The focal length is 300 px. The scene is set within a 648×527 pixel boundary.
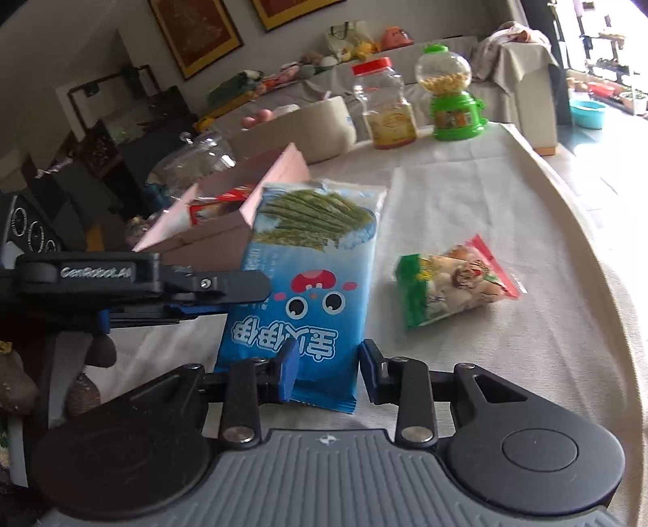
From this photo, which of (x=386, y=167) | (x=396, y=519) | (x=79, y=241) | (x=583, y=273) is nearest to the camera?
(x=396, y=519)

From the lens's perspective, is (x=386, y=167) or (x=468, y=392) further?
(x=386, y=167)

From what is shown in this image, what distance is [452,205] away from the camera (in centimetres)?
26.9

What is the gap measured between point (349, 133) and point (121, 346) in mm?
486

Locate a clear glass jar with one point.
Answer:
(195, 162)

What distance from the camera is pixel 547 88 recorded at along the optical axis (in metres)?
0.998

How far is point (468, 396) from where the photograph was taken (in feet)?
0.224

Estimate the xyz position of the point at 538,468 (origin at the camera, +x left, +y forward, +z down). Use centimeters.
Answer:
(-4.1, 3.9, 3.8)

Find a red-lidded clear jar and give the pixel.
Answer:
[383, 106]

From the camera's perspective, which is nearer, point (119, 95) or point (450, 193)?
point (450, 193)

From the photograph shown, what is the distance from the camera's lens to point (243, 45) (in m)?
1.881

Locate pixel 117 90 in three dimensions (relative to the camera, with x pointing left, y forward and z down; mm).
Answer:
(2136, 2092, -1869)

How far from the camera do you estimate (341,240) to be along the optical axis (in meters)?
0.176

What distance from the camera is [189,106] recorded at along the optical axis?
2.316m

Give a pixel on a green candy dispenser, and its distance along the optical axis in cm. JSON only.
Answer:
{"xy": [452, 95], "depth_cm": 36.1}

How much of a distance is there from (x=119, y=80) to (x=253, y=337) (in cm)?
337.3

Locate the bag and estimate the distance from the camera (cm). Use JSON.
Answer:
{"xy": [310, 270], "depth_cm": 17.2}

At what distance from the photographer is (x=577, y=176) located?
1.028 meters

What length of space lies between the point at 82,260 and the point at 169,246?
9.02 inches

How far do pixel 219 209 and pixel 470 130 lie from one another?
0.375m

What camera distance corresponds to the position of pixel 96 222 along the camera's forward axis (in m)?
1.184
